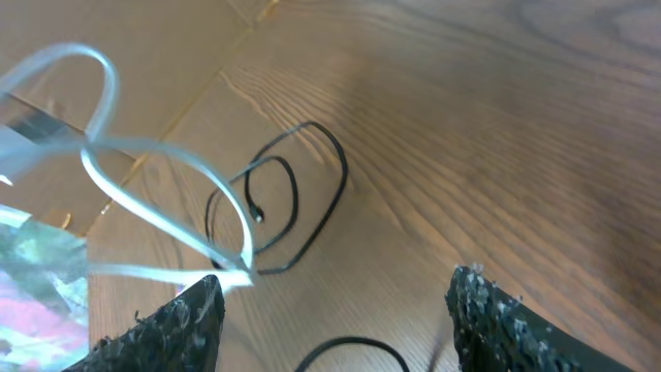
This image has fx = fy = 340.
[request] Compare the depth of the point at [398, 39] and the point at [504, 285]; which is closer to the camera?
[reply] The point at [504, 285]
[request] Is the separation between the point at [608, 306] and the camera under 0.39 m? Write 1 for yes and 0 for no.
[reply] 1
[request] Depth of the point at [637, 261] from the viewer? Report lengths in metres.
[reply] Approximately 0.200 m
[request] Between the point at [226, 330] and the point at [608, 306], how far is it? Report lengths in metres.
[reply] Approximately 0.334 m
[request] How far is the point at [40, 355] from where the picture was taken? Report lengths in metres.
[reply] Approximately 0.825 m
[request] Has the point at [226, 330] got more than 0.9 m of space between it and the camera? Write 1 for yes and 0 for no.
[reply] 0
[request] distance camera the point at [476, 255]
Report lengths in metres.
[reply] Approximately 0.254 m
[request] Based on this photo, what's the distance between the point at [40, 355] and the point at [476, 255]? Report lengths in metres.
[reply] Approximately 1.070 m
